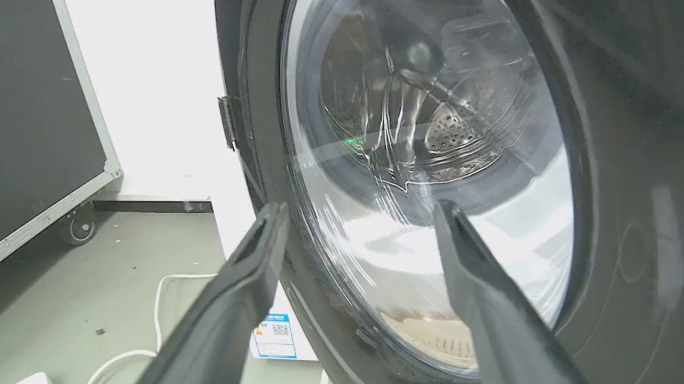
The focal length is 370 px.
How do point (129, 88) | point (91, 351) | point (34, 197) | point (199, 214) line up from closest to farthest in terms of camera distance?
point (91, 351)
point (34, 197)
point (129, 88)
point (199, 214)

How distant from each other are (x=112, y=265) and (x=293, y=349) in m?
0.66

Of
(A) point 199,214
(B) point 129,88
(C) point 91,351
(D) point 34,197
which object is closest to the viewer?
(C) point 91,351

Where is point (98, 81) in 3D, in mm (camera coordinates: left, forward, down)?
(691, 1079, -315)

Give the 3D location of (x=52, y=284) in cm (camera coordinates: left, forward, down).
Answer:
(74.4, 97.7, 23.9)

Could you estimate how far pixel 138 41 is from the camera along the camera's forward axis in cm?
100.8

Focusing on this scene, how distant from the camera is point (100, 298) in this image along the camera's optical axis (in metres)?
0.91

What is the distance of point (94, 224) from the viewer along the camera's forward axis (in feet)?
3.88

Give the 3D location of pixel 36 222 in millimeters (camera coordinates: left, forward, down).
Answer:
(750, 936, 75)

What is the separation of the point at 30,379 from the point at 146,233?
0.53 meters

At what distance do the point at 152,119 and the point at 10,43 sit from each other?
351 mm

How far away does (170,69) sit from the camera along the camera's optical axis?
3.371 ft

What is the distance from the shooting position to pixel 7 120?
33.96 inches

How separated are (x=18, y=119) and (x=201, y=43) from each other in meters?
0.77

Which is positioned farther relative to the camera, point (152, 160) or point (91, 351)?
point (152, 160)

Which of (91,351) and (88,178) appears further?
(88,178)

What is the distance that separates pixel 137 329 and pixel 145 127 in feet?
1.97

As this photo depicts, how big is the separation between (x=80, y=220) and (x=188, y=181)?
12.76 inches

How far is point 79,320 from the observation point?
33.50 inches

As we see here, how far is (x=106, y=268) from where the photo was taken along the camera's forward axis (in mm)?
1015

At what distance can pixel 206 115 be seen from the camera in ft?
1.49

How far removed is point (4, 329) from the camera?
0.85 metres
